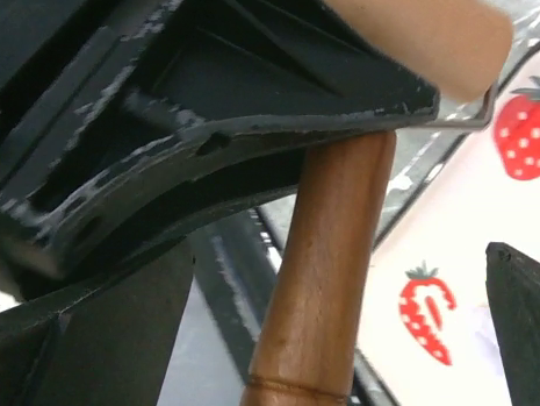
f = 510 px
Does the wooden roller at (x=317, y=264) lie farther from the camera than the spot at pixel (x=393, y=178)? no
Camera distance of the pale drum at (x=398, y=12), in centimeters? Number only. 15
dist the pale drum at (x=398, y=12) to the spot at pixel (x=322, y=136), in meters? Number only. 0.05
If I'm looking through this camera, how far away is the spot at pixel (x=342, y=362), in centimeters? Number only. 13
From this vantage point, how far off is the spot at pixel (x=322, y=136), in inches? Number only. 6
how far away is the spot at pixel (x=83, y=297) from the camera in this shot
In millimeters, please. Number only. 105
